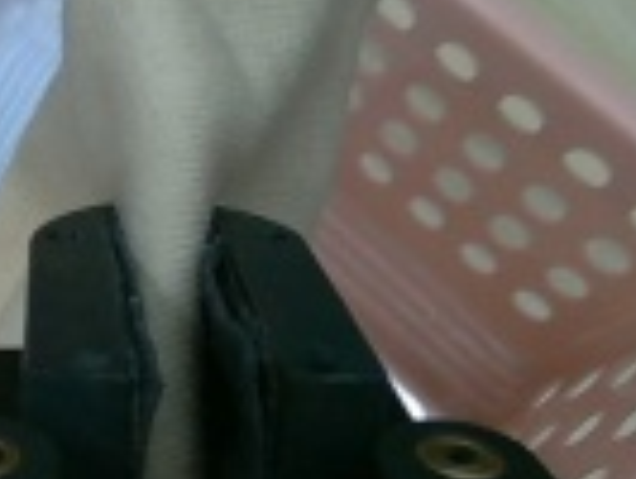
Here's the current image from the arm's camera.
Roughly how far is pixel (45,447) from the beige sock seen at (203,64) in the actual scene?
Looks like 1.8 inches.
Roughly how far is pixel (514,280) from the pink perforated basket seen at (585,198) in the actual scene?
Looks like 1.5 inches.
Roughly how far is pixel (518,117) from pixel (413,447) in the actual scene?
Looks like 5.5 inches.
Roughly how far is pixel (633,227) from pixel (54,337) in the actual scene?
Looks like 5.8 inches.
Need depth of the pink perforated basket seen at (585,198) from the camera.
Estimated at 8.3 inches.
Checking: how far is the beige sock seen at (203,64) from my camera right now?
Close to 4.1 inches.
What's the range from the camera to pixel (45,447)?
About 2.8 inches from the camera.
